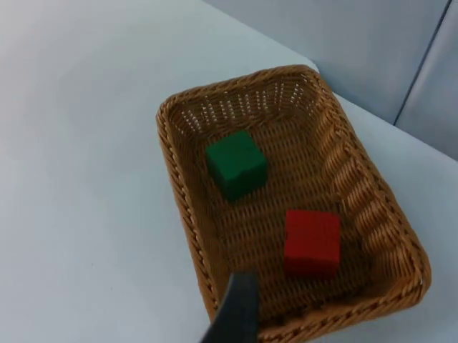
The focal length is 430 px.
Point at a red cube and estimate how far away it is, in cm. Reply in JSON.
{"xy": [310, 241], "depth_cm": 39.6}
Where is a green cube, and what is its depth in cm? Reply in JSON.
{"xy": [237, 164], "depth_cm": 44.3}
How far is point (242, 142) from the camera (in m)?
0.457
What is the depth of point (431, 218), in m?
0.471
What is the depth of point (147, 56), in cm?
61.7
